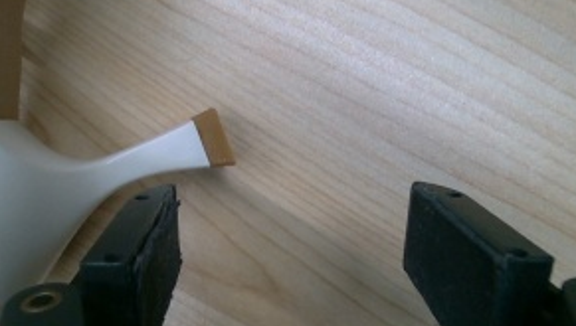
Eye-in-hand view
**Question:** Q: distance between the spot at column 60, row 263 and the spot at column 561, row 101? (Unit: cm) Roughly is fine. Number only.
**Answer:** 15

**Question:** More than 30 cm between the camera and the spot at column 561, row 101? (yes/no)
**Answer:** No

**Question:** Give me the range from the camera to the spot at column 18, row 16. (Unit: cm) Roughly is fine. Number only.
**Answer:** 10

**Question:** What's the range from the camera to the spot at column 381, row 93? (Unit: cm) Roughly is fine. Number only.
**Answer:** 13

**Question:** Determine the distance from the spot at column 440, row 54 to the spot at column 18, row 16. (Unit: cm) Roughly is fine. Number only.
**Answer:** 11

